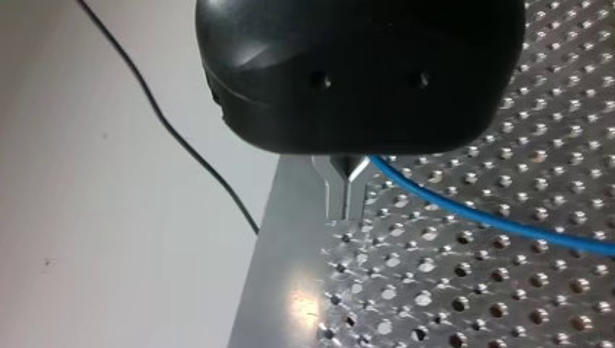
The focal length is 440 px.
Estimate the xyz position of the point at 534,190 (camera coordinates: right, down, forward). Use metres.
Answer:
(0.135, 0.002, 0.269)

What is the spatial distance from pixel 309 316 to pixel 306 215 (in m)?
0.067

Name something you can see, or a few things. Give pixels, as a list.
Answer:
- thin black wire (183, 141)
- cable (470, 215)

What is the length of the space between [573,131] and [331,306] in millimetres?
188

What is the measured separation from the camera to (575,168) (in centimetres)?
26.9

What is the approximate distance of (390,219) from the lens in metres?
0.283

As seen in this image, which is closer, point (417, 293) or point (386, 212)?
point (417, 293)

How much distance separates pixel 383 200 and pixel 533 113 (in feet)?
0.374

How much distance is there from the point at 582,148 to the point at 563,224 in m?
0.053

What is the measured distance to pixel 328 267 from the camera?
27.9cm

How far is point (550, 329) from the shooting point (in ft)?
0.768

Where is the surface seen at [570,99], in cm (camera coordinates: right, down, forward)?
(16.9, -5.8, 29.0)

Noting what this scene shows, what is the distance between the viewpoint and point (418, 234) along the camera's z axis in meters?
0.274

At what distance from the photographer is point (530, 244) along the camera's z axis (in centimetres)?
25.5

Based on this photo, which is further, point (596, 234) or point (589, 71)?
point (589, 71)

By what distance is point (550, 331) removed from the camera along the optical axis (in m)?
0.234

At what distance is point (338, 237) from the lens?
0.939 ft

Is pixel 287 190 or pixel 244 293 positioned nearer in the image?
pixel 244 293
